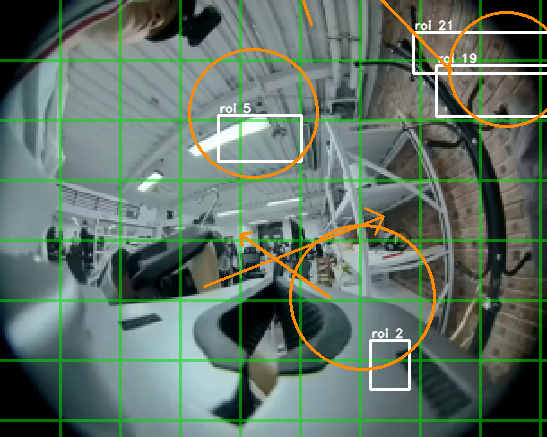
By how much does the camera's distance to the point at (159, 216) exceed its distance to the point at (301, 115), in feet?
7.0
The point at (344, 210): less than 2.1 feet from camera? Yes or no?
No.
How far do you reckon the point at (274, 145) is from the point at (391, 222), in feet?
7.2
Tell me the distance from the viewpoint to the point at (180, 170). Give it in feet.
8.3
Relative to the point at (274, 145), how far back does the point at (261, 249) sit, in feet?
7.5
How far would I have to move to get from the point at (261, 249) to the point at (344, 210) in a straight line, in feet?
12.7
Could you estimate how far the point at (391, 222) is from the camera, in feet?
3.9
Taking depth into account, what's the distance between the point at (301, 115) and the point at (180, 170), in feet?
9.1
